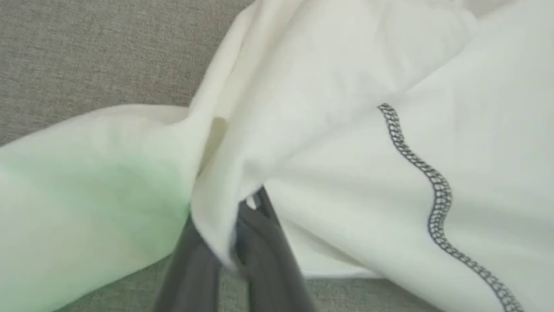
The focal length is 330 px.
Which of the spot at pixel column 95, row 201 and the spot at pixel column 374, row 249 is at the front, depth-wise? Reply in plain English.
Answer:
The spot at pixel column 95, row 201, it seems.
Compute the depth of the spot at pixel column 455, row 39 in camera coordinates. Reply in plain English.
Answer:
It's roughly 0.161 m from the lens.
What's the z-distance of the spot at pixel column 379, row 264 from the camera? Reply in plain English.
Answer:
Somewhere near 0.141 m.
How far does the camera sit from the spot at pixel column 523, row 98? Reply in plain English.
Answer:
The depth is 0.226 m.
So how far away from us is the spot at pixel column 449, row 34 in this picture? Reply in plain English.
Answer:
Its depth is about 0.159 m.
